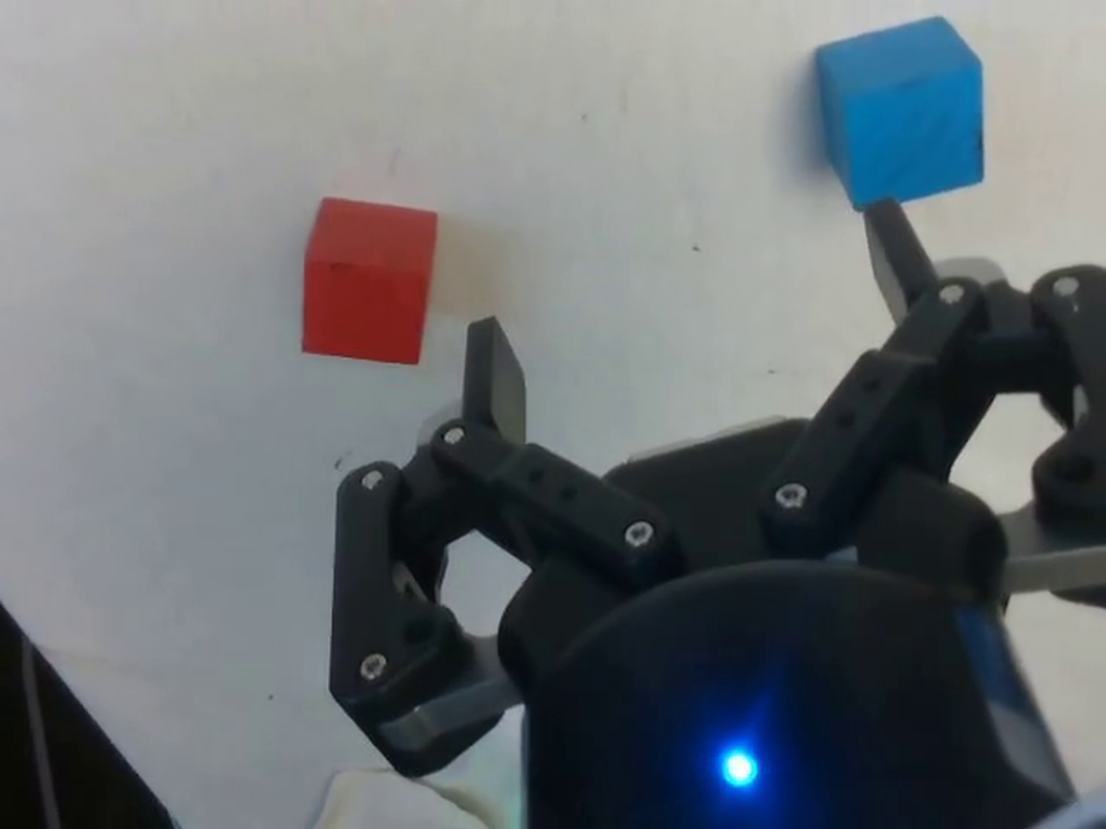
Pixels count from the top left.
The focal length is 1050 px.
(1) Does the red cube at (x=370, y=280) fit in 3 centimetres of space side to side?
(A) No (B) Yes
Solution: (A) No
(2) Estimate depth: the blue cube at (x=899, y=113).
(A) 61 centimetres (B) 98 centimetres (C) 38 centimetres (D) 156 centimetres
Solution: (C) 38 centimetres
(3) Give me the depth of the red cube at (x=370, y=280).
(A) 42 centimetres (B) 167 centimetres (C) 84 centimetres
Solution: (A) 42 centimetres
